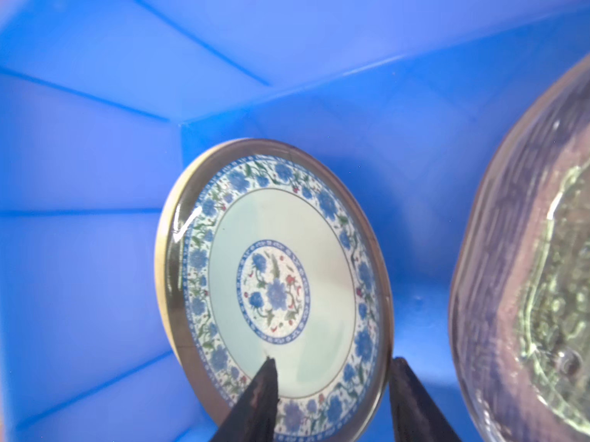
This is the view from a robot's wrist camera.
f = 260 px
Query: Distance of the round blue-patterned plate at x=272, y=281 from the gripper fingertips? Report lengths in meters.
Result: 0.065 m
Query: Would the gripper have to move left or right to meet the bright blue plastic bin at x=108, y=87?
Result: Left
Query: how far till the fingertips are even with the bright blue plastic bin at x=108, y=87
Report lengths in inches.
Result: 3.8 in
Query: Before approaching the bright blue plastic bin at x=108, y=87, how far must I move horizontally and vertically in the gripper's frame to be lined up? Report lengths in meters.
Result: 0.125 m to the left and 0.088 m up
